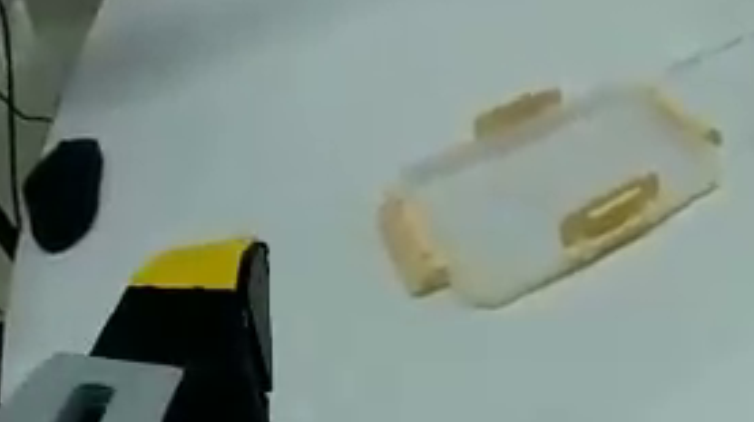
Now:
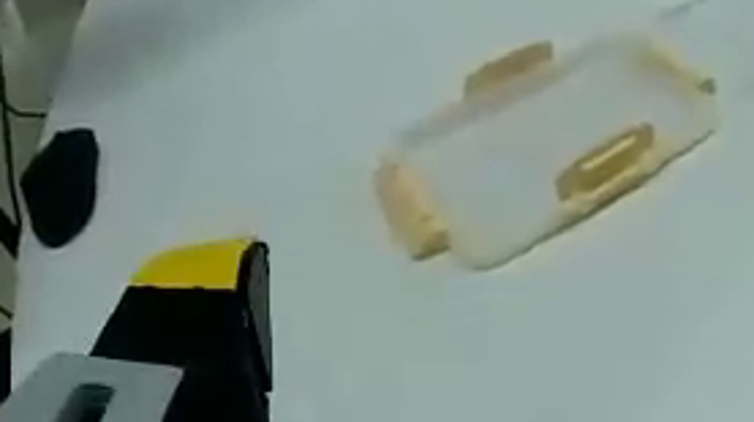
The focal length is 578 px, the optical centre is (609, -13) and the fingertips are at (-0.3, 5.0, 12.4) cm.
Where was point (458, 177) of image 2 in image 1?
[464, 216]
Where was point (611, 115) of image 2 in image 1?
[618, 164]
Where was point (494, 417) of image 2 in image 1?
out of view
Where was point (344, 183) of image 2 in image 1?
[350, 214]
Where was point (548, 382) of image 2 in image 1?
[544, 420]
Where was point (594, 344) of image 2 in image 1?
[591, 386]
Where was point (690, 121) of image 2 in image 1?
[694, 173]
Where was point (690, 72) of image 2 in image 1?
[694, 122]
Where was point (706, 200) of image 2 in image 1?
[708, 251]
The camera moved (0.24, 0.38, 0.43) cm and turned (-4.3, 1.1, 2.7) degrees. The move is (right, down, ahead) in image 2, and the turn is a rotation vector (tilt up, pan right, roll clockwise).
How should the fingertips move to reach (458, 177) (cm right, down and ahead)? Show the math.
In image 1: (464, 216)
Lens distortion: too large to triangulate
Estimated depth ~ 29.7 cm
Right of the camera ~ -8.2 cm
Down from the camera ~ 10.4 cm
Offset = (right, down, depth) - fingertips = (-8.2, 10.4, 29.7) - (-0.3, 5.0, 12.4) = (-7.9, 5.4, 17.3) cm
Between the fingers? no
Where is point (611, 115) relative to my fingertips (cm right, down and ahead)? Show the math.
In image 1: (618, 164)
Lens distortion: small
Corrected for the turn = (618, 164) rotated by (4.3, -1.1, -2.7) degrees = (614, 117)
Parallax in x = 614 - 611 = 3 px, too small to triangulate
Estimated depth ~ 33.7 cm
Right of the camera = (x - centre x) * depth / focal length = (611 - 609) * 33.7 / 578 = 0.1 cm
Down from the camera = (y - centre y) * depth / focal length = (115 - (-13)) * 33.7 / 578 = 7.5 cm
Offset = (right, down, depth) - fingertips = (0.1, 7.5, 33.7) - (-0.3, 5.0, 12.4) = (0.4, 2.5, 21.3) cm
Between the fingers? no
